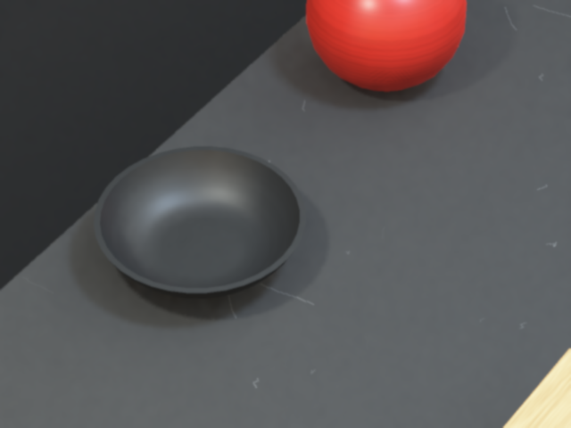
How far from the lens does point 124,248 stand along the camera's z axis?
3.044ft

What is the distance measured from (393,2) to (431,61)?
0.040 m

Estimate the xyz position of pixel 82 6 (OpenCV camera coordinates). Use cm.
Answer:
(-12.1, -12.4, 114.8)

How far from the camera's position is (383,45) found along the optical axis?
3.208 feet

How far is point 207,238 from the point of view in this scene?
0.941 metres

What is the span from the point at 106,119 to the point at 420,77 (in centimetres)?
29.0

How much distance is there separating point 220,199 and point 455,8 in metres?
0.158

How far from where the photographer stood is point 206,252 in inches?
36.77

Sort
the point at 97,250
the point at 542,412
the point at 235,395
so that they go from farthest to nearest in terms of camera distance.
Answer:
the point at 97,250
the point at 235,395
the point at 542,412

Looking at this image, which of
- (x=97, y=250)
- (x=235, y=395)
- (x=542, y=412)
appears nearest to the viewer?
(x=542, y=412)

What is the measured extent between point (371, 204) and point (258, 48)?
16.25 inches

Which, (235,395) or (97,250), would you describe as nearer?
(235,395)

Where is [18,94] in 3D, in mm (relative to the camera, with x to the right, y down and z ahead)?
(-157, -70, 1129)

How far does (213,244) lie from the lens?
0.938 meters

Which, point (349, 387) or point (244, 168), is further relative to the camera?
point (244, 168)

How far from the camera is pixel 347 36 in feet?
3.219

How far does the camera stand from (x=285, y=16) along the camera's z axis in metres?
1.371

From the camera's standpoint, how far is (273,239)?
0.934m

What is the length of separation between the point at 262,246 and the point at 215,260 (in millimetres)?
24

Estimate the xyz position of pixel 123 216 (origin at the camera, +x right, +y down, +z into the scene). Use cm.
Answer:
(-7.9, 0.1, 94.0)

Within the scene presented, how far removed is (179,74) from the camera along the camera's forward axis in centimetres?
127.8

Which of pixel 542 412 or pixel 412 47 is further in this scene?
pixel 412 47

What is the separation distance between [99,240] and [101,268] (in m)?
0.026
